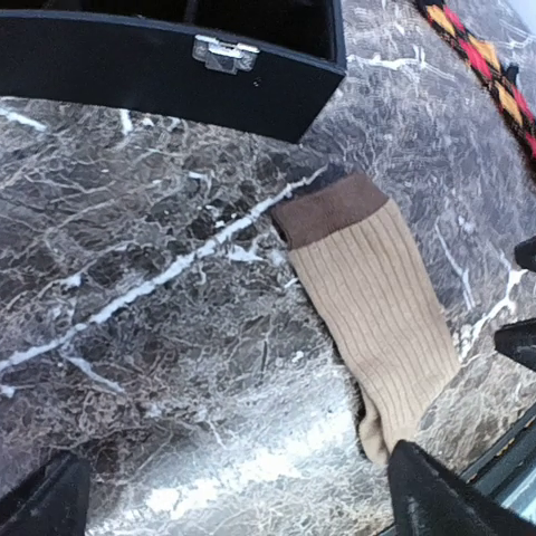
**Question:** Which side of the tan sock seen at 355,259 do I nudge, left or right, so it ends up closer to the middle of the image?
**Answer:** right

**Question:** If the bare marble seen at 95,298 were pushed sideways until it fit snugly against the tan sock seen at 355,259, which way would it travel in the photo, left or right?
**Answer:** right

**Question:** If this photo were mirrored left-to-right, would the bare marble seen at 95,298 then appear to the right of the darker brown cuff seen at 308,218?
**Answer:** yes

